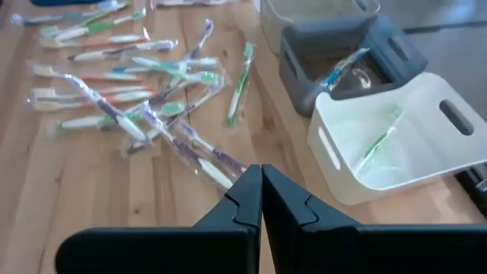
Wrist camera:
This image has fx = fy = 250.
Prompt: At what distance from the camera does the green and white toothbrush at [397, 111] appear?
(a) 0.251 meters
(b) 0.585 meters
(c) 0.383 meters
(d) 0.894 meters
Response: (c)

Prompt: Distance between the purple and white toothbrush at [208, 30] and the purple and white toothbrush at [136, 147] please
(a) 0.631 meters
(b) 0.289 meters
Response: (b)

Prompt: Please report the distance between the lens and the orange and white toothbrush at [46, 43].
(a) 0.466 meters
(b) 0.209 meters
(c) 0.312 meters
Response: (a)

